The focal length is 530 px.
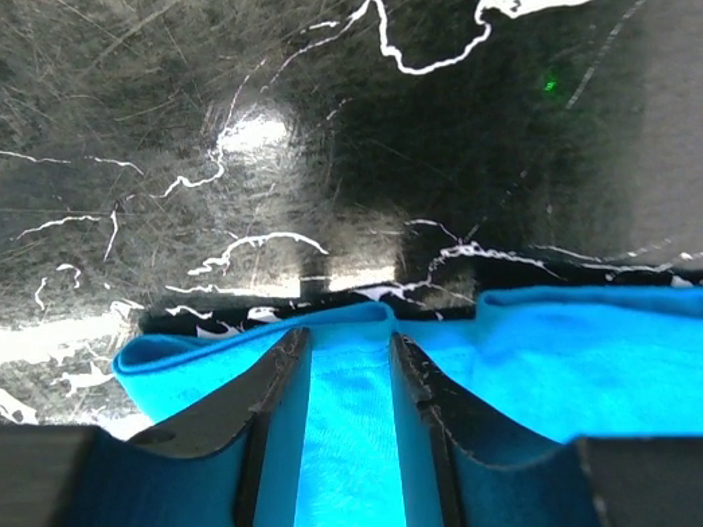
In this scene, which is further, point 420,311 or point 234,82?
point 420,311

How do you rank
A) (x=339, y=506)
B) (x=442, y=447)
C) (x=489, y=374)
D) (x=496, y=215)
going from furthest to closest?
(x=339, y=506) → (x=489, y=374) → (x=496, y=215) → (x=442, y=447)

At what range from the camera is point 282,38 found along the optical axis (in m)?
0.112

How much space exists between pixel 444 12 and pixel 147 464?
10.0cm

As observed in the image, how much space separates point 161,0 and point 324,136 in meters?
0.043

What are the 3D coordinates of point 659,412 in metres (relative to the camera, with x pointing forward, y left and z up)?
(0.156, -0.094, -0.045)

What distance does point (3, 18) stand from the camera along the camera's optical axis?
0.372ft

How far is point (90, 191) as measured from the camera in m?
0.136

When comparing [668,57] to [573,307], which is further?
[573,307]

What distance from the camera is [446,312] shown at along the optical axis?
0.492 feet

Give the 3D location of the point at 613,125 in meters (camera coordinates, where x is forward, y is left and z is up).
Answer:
(0.117, -0.059, 0.031)

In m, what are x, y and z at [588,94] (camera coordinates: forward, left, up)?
(0.114, -0.051, 0.037)

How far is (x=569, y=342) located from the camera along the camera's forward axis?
0.462ft

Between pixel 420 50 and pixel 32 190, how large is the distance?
0.104 m

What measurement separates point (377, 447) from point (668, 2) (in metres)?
0.147

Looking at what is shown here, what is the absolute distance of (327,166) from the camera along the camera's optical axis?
0.418 ft

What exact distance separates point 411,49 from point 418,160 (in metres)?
0.025

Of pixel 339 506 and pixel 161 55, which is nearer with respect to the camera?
pixel 161 55

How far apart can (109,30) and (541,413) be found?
153mm

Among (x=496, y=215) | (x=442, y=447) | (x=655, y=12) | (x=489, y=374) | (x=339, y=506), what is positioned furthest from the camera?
(x=339, y=506)

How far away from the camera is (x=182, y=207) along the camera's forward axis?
5.38 inches

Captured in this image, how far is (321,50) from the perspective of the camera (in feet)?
0.369

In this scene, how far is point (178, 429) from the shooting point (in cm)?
7.9
